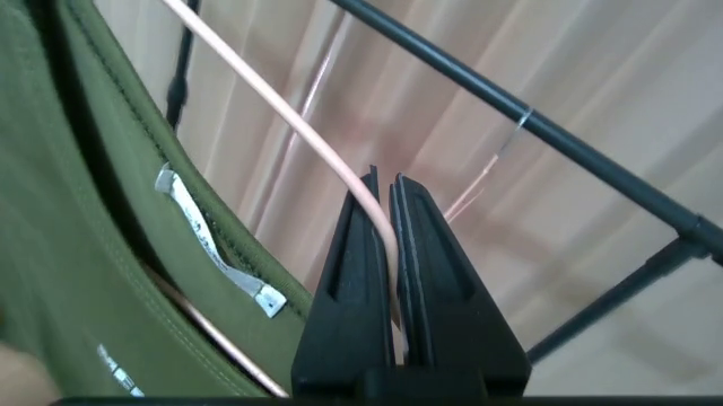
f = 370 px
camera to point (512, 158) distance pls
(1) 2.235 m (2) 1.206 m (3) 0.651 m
3
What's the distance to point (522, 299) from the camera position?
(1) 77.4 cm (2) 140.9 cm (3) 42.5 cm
1
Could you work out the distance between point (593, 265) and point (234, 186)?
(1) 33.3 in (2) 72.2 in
1
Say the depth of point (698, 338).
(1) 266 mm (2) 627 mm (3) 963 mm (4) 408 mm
2
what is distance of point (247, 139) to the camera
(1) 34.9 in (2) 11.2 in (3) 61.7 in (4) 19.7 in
1
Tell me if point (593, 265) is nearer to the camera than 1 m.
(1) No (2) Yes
2
